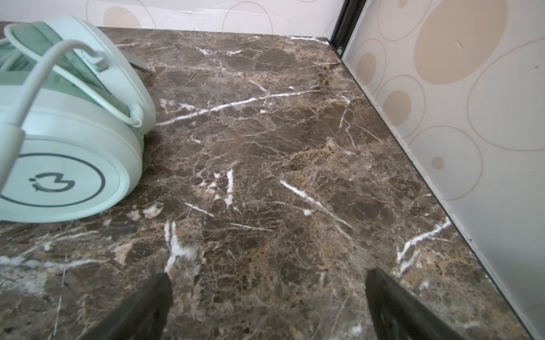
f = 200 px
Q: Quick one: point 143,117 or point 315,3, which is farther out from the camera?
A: Point 315,3
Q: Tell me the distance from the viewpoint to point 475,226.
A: About 26.5cm
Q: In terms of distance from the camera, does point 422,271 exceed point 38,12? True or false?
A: False
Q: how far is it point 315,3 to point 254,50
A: About 17.3cm
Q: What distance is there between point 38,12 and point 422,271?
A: About 61.5cm
